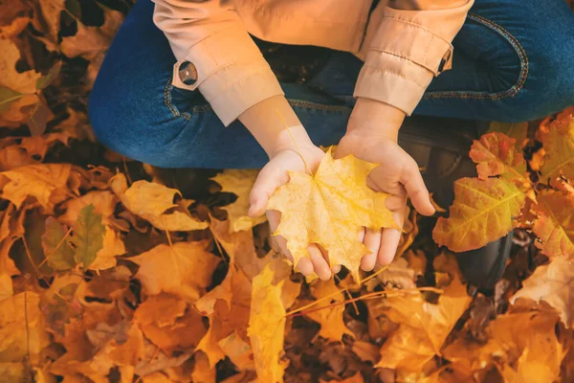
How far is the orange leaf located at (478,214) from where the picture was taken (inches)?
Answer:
Its depth is about 28.0 in.
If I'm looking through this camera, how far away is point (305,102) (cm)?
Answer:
The depth is 83.0 cm.
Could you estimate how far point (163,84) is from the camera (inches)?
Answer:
Depth: 30.7 in.
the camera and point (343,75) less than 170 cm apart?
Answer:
yes
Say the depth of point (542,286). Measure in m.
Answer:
I'd say 0.815 m.
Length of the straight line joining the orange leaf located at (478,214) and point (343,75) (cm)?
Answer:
That's roughly 26.8 cm.
